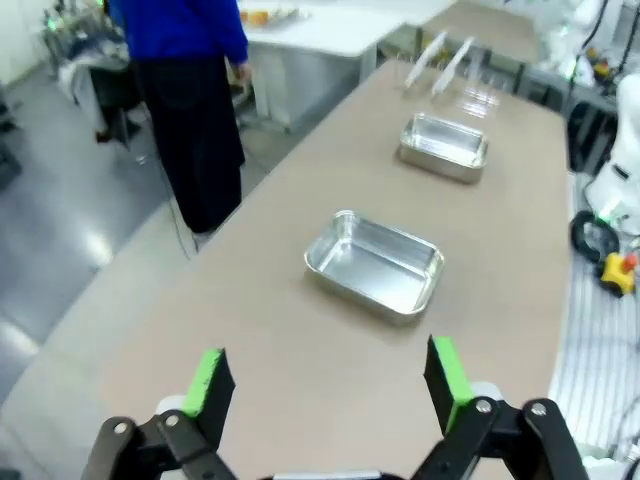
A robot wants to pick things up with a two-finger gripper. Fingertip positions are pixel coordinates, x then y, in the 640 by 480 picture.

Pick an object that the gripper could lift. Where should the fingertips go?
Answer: [[366, 323], [378, 295]]

